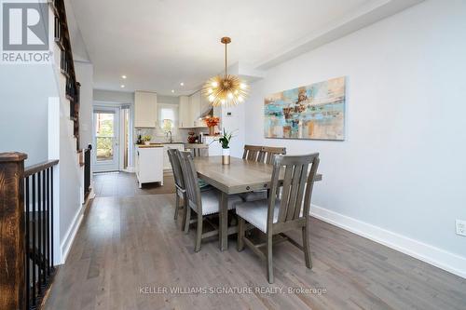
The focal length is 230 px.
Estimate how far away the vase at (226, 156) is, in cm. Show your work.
Edges: (225, 148), (226, 164)
Physical size ≈ 21.1 cm
Apparent size = sqrt((226 - 225)^2 + (164 - 148)^2) = 16 px
Depth = focal length * physical size / apparent size = 230 * 21.1 / 16 = 303.3 cm
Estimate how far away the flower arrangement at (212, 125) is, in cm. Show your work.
Edges: (211, 116), (211, 135)
Physical size ≈ 35.1 cm
Apparent size = 135 - 116 = 19 px
Depth = focal length * physical size / apparent size = 230 * 35.1 / 19 = 424.9 cm
